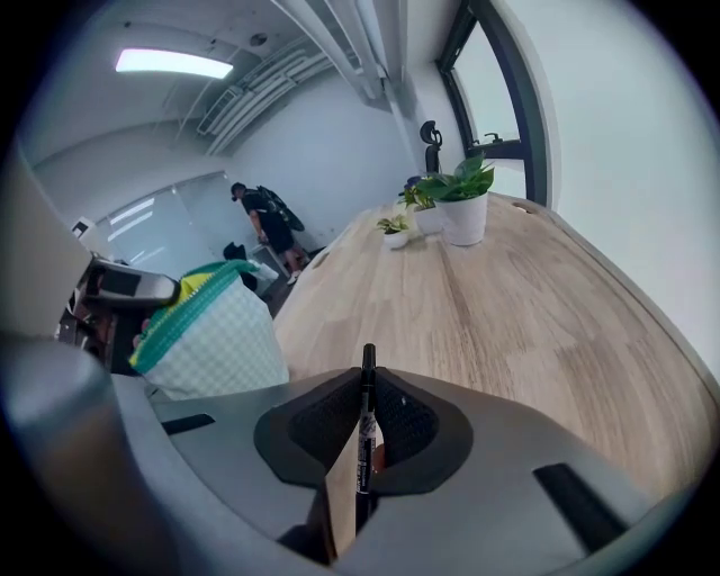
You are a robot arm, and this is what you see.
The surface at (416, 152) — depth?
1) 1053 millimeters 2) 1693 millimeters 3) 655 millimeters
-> 2)
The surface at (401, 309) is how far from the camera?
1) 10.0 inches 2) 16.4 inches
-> 1)
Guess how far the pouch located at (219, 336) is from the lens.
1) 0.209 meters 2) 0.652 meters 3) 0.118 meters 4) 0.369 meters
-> 3)
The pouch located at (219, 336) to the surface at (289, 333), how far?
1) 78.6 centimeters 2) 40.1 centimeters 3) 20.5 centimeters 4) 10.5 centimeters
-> 3)
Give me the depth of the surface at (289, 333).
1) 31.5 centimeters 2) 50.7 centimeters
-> 1)
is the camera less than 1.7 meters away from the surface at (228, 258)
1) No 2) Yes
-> 1)
